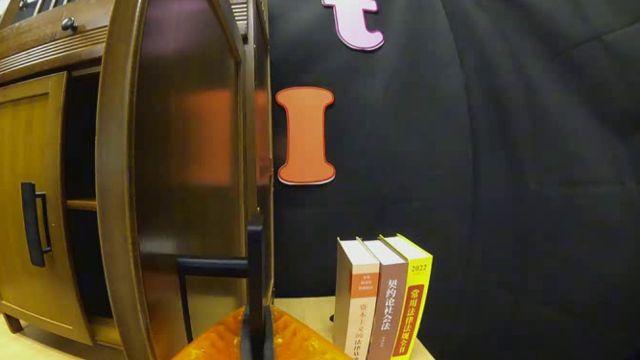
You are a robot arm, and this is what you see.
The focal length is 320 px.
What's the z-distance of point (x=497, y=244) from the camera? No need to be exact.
83 cm
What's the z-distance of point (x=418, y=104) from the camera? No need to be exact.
93 cm
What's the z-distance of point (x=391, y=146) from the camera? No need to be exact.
93 cm
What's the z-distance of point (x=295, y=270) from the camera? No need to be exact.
92 cm
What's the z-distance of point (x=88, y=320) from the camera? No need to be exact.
38 cm
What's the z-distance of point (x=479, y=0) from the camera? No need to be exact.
81 cm
